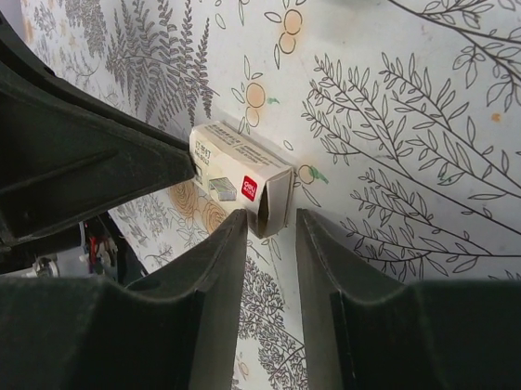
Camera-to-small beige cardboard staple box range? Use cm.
About 14.8 centimetres.
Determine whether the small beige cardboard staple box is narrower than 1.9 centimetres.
No.
